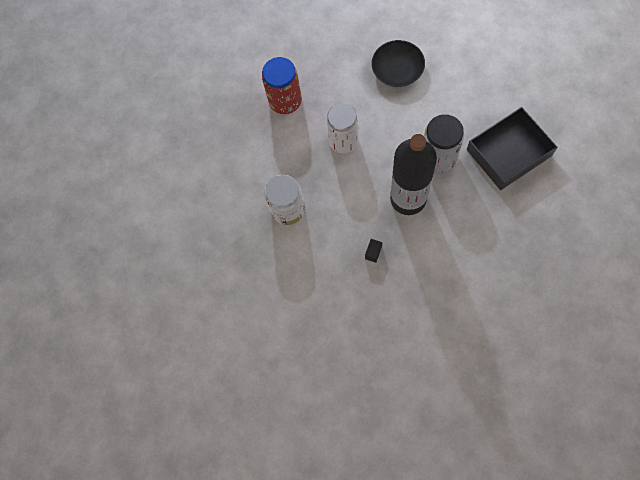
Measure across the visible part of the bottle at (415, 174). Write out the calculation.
Physical size ~ 8.1 cm
Edge pixels: (393, 172), (432, 176)
Apparent size = sqrt((432 - 393)**2 + (176 - 172)**2) = 39 px
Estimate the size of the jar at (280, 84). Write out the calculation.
Physical size ~ 14.4 cm
Edge pixels: (276, 57), (286, 113)
Apparent size = sqrt((286 - 276)**2 + (113 - 57)**2) = 57 px
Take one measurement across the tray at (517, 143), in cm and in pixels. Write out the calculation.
Physical size ~ 17.2 cm
Edge pixels: (482, 167), (540, 128)
Apparent size = sqrt((540 - 482)**2 + (167 - 128)**2) = 70 px
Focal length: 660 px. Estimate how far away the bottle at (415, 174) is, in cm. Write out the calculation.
Depth = focal length * physical size / apparent size = 660 * 8.1 / 39 = 137.1 cm
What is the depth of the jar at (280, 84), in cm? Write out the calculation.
Depth = focal length * physical size / apparent size = 660 * 14.4 / 57 = 166.7 cm
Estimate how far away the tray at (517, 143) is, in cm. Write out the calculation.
Depth = focal length * physical size / apparent size = 660 * 17.2 / 70 = 162.2 cm
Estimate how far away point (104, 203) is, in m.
1.632
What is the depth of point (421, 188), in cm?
141.6
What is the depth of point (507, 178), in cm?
157.7
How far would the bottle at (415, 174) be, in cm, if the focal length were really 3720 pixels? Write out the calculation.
Depth = focal length * physical size / apparent size = 3720 * 8.1 / 39 = 772.6 cm
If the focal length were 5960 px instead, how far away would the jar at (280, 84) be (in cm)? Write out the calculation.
Depth = focal length * physical size / apparent size = 5960 * 14.4 / 57 = 1505.7 cm
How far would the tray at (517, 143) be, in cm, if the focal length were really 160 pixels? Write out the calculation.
Depth = focal length * physical size / apparent size = 160 * 17.2 / 70 = 39.3 cm
